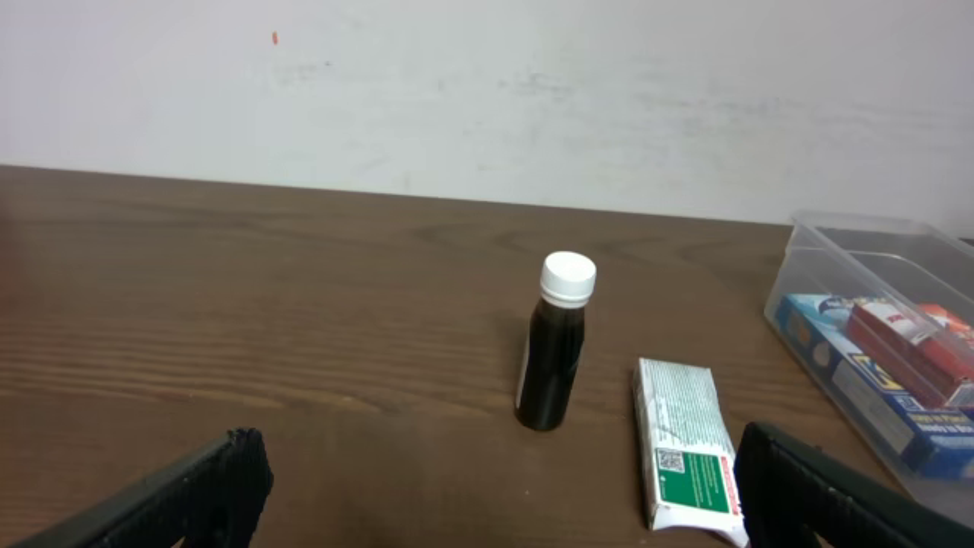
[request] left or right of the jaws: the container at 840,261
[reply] right
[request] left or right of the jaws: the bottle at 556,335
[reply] right
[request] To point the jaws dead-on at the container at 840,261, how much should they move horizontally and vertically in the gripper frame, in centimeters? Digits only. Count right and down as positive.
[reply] (25.0, 7.3)
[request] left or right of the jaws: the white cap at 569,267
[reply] right
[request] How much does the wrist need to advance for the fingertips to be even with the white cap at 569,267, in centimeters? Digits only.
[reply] 17.5
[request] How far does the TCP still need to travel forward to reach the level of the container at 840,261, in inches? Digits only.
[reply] 9.8
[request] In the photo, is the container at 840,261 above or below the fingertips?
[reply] above
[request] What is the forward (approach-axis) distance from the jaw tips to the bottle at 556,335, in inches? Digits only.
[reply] 6.6
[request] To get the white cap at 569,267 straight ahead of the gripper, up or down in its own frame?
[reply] down
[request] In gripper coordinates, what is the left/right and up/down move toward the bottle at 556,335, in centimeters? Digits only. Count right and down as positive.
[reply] (3.7, 8.2)
